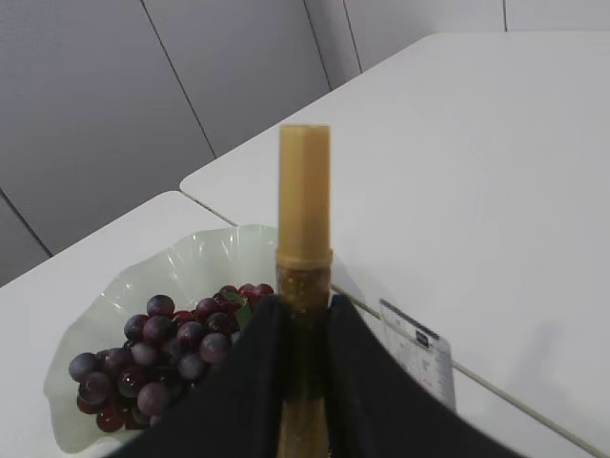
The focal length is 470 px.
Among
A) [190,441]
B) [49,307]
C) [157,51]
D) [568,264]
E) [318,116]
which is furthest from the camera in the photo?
[157,51]

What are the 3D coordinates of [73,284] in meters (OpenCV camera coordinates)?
(-0.279, 0.088, 0.563)

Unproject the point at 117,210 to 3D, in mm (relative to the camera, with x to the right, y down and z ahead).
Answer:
(-413, -1, 1025)

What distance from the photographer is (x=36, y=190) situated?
92.3 cm

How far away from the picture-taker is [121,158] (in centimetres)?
100.0

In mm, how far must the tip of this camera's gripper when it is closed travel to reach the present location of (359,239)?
337

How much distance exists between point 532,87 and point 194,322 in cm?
51.2

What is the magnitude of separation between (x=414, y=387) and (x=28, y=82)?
986 millimetres

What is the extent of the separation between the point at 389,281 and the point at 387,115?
34.6cm

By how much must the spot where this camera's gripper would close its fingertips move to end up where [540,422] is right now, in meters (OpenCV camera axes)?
(0.131, 0.092, 0.141)

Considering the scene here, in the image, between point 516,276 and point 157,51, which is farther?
point 157,51

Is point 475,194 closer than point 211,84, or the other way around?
point 475,194

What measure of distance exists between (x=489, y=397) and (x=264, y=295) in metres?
0.174

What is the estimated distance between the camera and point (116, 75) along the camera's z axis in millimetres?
950

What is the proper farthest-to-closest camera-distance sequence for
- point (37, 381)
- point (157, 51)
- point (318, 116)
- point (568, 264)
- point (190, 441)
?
point (157, 51) → point (318, 116) → point (37, 381) → point (568, 264) → point (190, 441)

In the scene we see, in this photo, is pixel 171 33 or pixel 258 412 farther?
pixel 171 33

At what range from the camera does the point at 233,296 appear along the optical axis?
0.344m

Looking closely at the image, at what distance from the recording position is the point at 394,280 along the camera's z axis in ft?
1.284

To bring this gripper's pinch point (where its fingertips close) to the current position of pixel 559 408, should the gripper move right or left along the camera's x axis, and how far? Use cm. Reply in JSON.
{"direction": "right", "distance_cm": 14.3}

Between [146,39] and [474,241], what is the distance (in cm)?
82.7

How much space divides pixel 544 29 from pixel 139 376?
0.770m

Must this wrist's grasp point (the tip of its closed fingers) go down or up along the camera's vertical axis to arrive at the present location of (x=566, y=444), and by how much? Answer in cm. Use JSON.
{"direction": "down", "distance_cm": 9.7}

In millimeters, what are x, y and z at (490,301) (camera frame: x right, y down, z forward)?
(133, 66, 341)

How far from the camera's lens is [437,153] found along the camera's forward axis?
0.541m

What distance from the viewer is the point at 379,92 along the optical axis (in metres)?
0.764

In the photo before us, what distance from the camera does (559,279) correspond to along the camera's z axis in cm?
33.8

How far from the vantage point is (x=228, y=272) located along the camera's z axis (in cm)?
43.6
